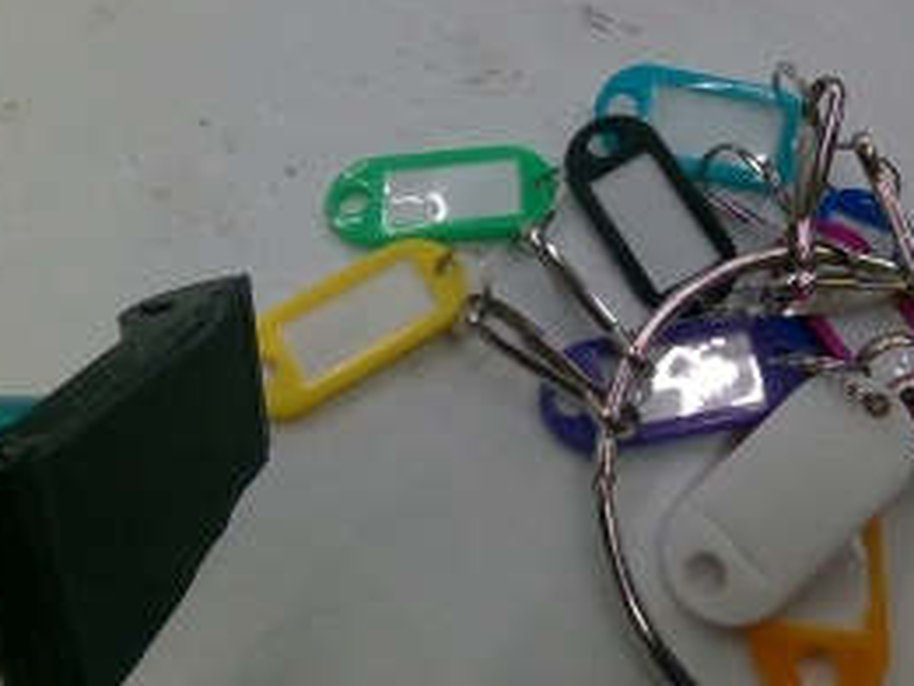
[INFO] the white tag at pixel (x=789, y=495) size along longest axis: 4.4 cm
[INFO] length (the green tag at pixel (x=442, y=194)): 4.8 cm
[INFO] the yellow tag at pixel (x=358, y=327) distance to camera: 14.5 cm
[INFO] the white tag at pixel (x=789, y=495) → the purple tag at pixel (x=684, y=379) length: 2.7 cm
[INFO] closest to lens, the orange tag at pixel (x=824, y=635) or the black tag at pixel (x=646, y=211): the orange tag
